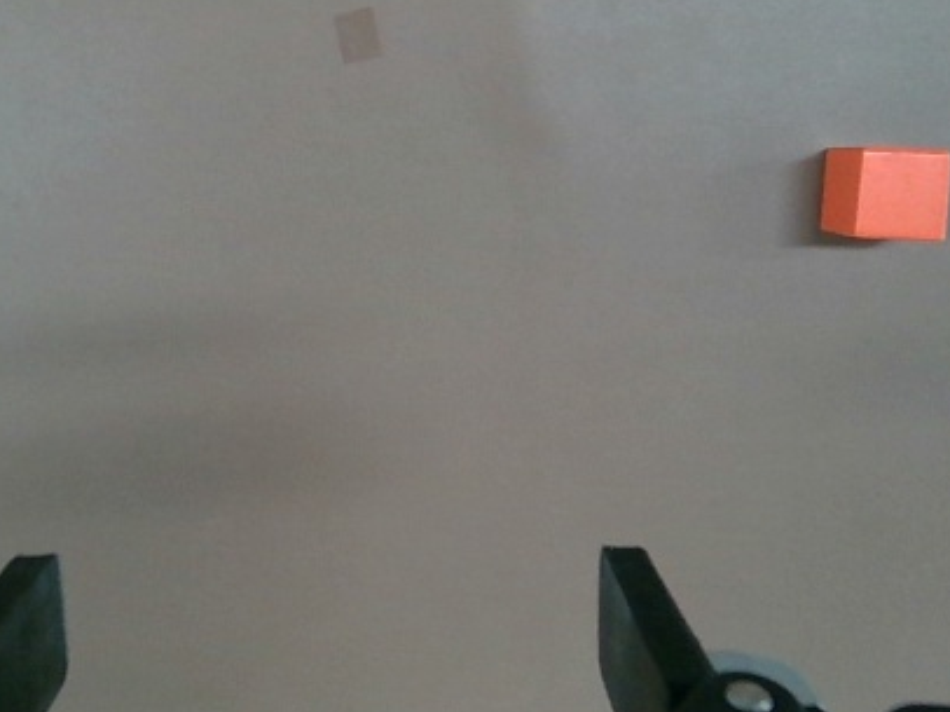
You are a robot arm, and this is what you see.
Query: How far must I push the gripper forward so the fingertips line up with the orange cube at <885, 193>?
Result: 33.2 cm.
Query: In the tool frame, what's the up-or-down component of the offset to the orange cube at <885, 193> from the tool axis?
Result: 5.0 cm up.
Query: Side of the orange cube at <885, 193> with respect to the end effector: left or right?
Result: Right.
